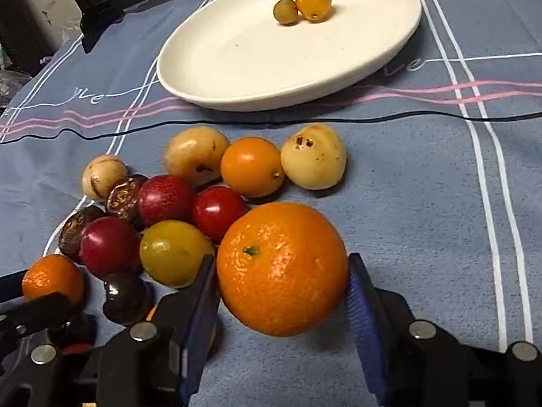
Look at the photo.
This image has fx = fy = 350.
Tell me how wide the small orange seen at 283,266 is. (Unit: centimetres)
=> 4.2 centimetres.
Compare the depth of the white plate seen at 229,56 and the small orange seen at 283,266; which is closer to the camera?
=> The small orange.
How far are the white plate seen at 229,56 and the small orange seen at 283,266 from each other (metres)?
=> 0.284 metres.
